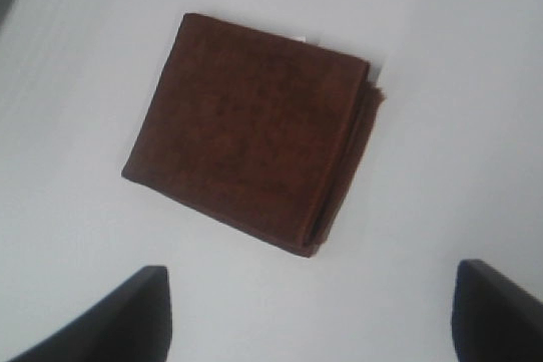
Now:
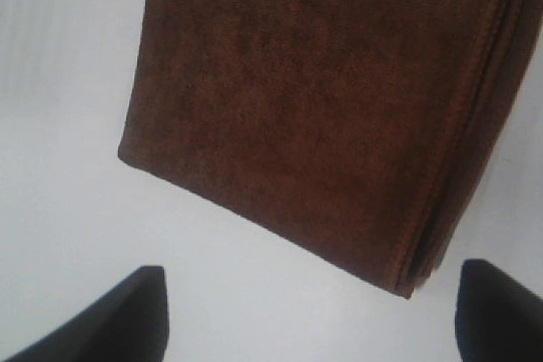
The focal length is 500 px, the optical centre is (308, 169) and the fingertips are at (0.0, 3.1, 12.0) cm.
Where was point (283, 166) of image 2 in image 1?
[239, 179]
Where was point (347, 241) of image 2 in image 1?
[275, 220]
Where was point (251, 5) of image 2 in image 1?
[228, 91]
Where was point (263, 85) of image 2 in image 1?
[231, 134]
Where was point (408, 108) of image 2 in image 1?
[313, 148]
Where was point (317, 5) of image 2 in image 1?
[266, 94]
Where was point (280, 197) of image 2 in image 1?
[236, 197]
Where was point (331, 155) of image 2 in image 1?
[268, 172]
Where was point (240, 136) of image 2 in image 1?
[213, 162]
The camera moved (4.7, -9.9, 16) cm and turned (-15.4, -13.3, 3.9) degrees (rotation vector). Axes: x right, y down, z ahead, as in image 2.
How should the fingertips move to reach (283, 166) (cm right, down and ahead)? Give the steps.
Match in image 1: (239, 179)
Lens distortion: small
With the camera's turn undone = (239, 179) rotated by (15.4, 13.3, -3.9) degrees = (352, 43)
Disparity in y = 43 - 166 = -123 px
Pixels from centre = 43 - 169 = -126 px
Depth = (focal length * move down - pixels from centre * move ahead) / disparity = (500 * (-9.9) - (-126) * 16) / (-123) = (-4950 - (-2016)) / (-123) = -2934 / (-123) = 23.9 cm
Right of the camera = (x - centre x) * depth / focal length = (283 - 308) * 23.9 / 500 = -1.2 cm
Down from the camera = (y - centre y) * depth / focal length = (166 - 169) * 23.9 / 500 = -0.1 cm
Offset = (right, down, depth) - fingertips = (-1.2, -0.1, 23.9) - (0.0, 3.1, 12.0) = (-1.2, -3.2, 11.9) cm
Between the fingers? no
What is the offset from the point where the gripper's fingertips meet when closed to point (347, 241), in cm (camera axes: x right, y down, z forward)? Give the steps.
Match in image 1: (275, 220)
Lens distortion: small
With the camera's turn undone = (275, 220) rotated by (15.4, 13.3, -3.9) degrees = (392, 82)
Disparity in y = 82 - 241 = -159 px
Pixels from centre = 82 - 169 = -87 px
Depth = (focal length * move down - pixels from centre * move ahead) / disparity = (500 * (-9.9) - (-87) * 16) / (-159) = (-4950 - (-1392)) / (-159) = -3558 / (-159) = 22.4 cm
Right of the camera = (x - centre x) * depth / focal length = (347 - 308) * 22.4 / 500 = 1.7 cm
Down from the camera = (y - centre y) * depth / focal length = (241 - 169) * 22.4 / 500 = 3.2 cm
Offset = (right, down, depth) - fingertips = (1.7, 3.2, 22.4) - (0.0, 3.1, 12.0) = (1.7, 0.1, 10.4) cm
Between the fingers? no
